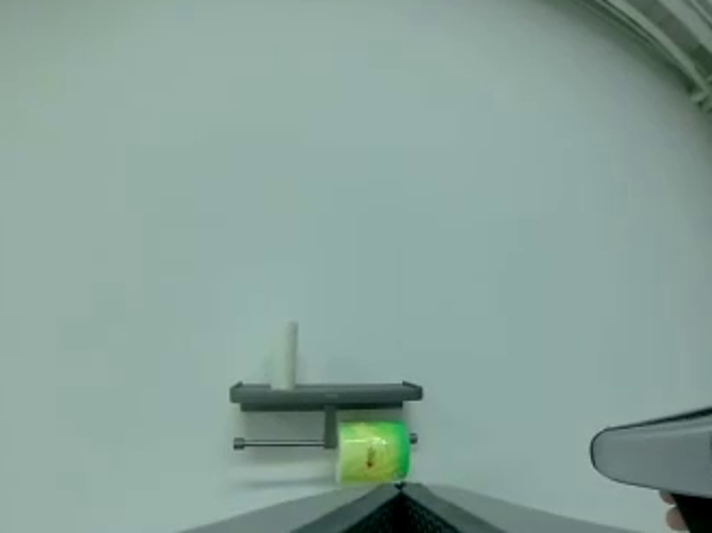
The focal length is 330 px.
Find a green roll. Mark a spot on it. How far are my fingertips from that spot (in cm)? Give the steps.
Where the fingertips would meet: pixel (425, 467), depth ≈ 11.0 cm
Green roll: pixel (371, 451), depth ≈ 44.9 cm
Ahead = object depth - fingertip depth = 44.9 - 11.0 = 33.9 cm
Right of the fingertips ≈ -5.4 cm
Down from the fingertips ≈ 14.1 cm
Total distance = sqrt(ahead^2 + right^2 + down^2) = sqrt(33.9^2 + (-5.4)^2 + 14.1^2) = 37.1 cm
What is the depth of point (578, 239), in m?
0.796
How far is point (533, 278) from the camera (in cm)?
72.5
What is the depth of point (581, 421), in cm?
72.6
